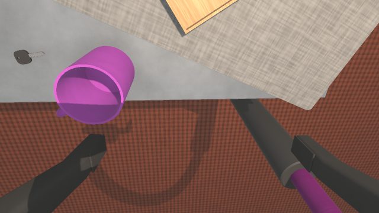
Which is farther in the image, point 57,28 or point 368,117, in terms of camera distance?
point 368,117

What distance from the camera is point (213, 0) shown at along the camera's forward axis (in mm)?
314

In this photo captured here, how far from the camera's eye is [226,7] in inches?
12.72

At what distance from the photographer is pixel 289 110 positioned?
4.804ft

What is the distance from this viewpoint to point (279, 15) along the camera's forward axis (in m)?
0.336

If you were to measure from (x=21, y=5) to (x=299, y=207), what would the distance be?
238.3cm

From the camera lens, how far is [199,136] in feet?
4.904

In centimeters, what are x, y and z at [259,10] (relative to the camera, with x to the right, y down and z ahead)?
(11.0, -15.2, 32.9)

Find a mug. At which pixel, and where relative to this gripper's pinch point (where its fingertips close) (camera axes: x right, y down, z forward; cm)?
[94,86], offset (-16.8, -5.4, 23.8)

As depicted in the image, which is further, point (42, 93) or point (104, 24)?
point (42, 93)

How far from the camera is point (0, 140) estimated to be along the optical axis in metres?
1.359

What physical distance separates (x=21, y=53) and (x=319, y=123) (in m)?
1.740

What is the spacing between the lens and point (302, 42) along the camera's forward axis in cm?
36.0

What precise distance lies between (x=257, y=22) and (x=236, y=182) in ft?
5.362

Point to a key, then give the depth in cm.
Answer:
(25, 56), 32.7 cm

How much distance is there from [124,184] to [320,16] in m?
1.669

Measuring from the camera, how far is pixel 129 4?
1.013 ft

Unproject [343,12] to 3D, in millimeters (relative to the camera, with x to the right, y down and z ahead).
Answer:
(253, -154, 343)

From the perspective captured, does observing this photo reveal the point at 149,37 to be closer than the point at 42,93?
Yes
